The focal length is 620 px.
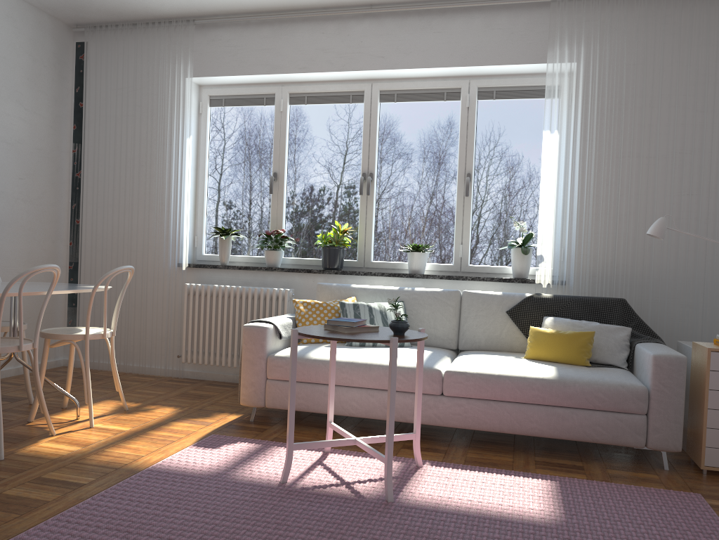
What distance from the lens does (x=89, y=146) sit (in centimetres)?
522

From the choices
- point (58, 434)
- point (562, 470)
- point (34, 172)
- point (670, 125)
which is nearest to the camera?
point (562, 470)

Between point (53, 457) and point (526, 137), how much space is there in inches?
146

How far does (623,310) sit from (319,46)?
2.93 metres

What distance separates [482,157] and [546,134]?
56 cm

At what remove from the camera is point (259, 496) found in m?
2.57

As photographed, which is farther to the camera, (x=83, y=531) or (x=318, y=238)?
(x=318, y=238)

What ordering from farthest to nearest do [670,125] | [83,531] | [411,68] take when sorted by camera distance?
[411,68] > [670,125] > [83,531]

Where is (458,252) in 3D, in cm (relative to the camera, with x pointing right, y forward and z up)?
(76, 474, 22)

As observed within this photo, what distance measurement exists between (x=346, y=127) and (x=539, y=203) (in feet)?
5.46

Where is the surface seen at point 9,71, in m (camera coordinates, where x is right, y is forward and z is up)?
(-2.65, 4.72, 1.58)

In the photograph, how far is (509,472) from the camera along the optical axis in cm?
302

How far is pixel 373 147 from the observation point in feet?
16.1

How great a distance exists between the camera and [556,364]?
3541 mm

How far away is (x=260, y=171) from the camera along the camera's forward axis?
519 centimetres

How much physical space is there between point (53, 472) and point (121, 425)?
80 centimetres

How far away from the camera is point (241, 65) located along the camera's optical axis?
4952 mm

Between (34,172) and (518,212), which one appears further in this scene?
(34,172)

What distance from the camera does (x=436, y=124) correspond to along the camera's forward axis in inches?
190

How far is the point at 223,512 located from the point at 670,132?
360cm

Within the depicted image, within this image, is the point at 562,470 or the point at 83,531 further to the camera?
the point at 562,470

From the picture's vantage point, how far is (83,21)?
5181mm

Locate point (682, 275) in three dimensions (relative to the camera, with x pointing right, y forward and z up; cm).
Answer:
(211, 408, 4)
